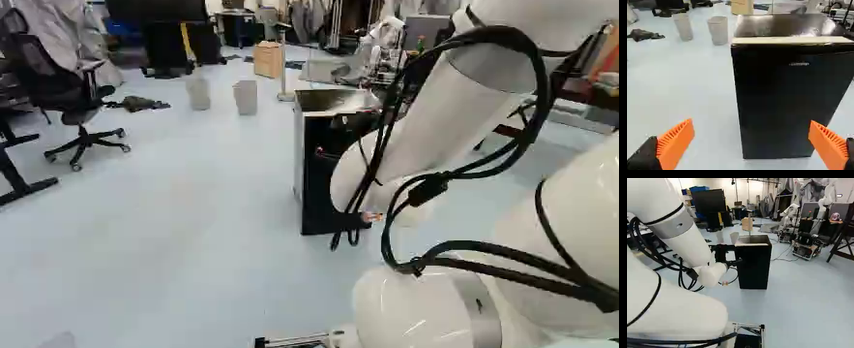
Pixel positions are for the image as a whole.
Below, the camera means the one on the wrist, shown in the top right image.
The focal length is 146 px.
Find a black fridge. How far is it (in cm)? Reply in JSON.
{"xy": [796, 97], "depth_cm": 62.5}
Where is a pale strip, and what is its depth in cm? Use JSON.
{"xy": [796, 40], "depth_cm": 51.9}
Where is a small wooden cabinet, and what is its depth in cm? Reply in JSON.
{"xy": [741, 0], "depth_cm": 325.8}
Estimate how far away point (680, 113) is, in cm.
128.9
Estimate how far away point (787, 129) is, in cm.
77.5
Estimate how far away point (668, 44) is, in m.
2.442
